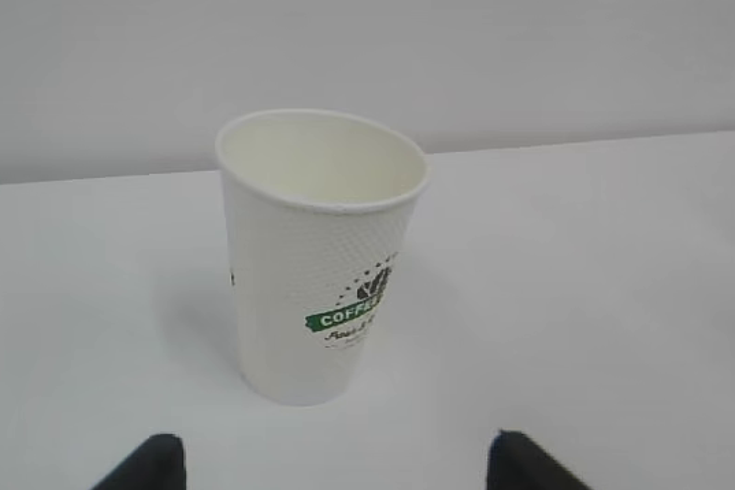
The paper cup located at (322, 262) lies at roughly 25.6 cm from the camera.
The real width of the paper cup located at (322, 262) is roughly 7.1 cm.
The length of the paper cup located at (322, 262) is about 12.7 cm.
